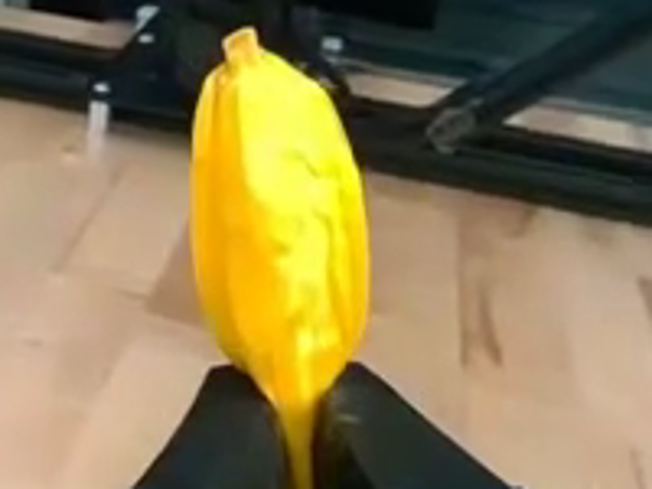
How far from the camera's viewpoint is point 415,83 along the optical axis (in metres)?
0.762

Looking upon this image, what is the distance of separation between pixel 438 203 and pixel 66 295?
24.6 centimetres

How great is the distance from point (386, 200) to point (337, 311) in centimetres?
51.3

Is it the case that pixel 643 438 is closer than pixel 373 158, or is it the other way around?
pixel 643 438

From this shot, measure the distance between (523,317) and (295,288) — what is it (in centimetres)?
43.6

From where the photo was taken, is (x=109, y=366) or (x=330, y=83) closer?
(x=109, y=366)

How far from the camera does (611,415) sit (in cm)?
46.5

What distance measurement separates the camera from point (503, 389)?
466 millimetres

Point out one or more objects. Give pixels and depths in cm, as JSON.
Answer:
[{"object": "yellow banana", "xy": [281, 239], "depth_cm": 10.1}]

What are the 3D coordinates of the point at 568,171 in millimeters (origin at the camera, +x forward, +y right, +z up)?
(659, 142, 44)

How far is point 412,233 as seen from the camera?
585 millimetres

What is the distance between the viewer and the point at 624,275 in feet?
1.934

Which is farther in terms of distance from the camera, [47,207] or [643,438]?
[47,207]

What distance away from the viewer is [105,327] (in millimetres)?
447

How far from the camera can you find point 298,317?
100mm

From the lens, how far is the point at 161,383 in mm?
420

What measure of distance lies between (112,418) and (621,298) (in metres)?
0.288

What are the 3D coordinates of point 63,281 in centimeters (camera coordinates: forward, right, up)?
(47.2, -12.0, -1.7)
